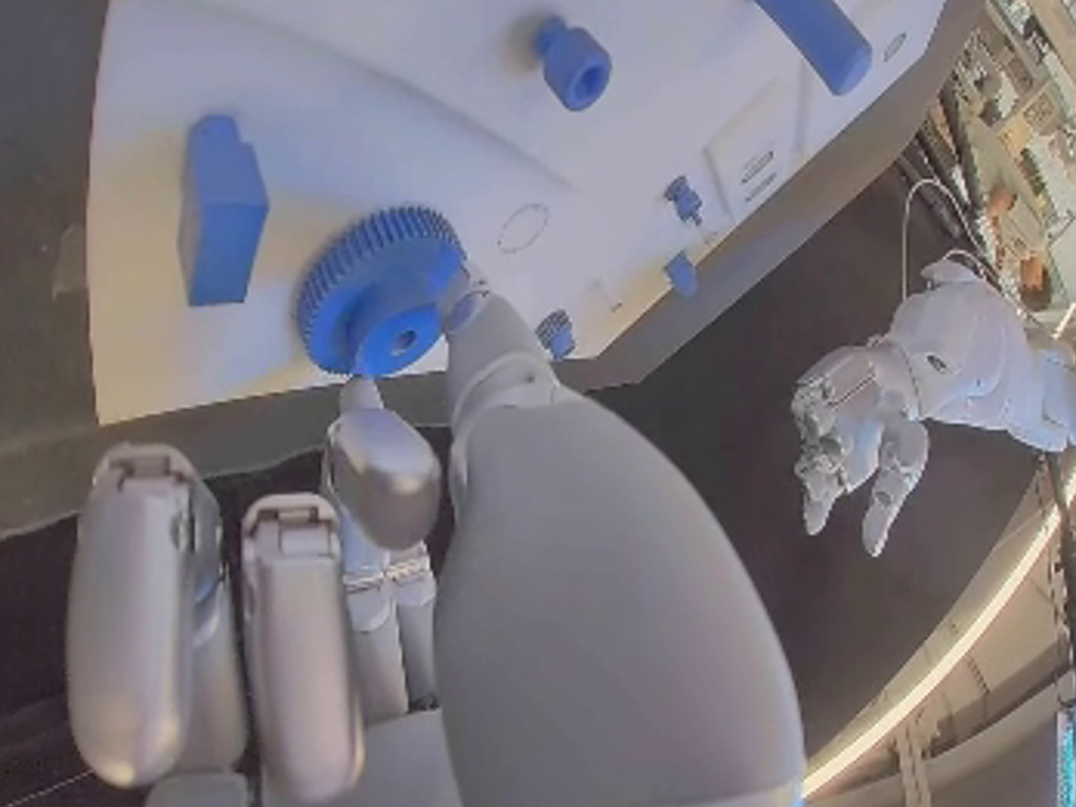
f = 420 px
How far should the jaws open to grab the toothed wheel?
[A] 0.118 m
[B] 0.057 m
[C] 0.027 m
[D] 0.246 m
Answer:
B
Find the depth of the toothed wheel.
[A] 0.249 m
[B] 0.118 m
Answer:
B
